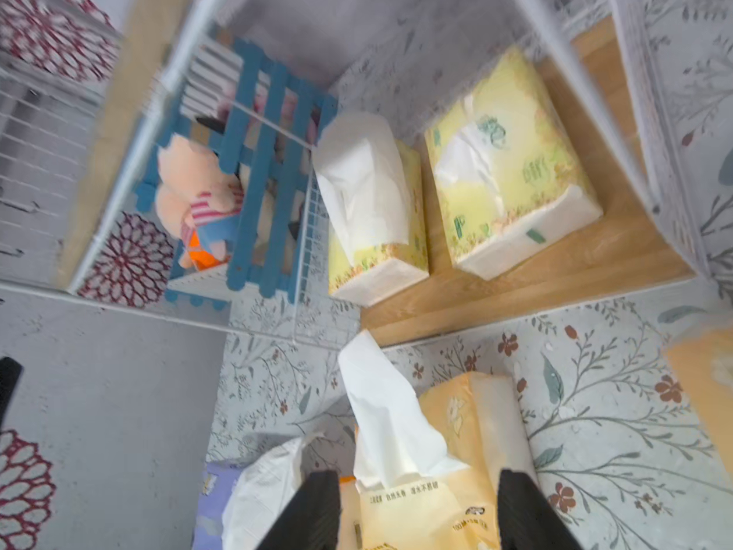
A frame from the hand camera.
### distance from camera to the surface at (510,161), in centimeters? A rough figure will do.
Estimated at 24 centimeters.

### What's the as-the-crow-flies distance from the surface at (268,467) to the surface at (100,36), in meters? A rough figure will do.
About 0.66 meters.

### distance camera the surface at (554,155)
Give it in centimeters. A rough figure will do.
The surface at (554,155) sits about 22 centimeters away.

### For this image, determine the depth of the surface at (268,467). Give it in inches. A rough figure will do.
Estimated at 14 inches.

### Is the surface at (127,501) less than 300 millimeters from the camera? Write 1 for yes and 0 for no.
0

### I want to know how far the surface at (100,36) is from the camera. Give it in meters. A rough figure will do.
Roughly 0.65 meters.

